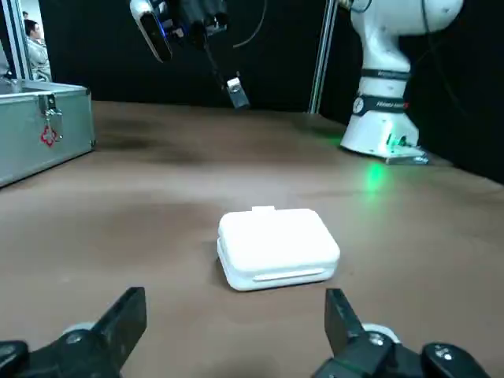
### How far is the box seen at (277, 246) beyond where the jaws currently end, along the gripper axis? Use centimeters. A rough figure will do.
12 centimeters

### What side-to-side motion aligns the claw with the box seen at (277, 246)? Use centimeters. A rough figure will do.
right by 3 centimeters

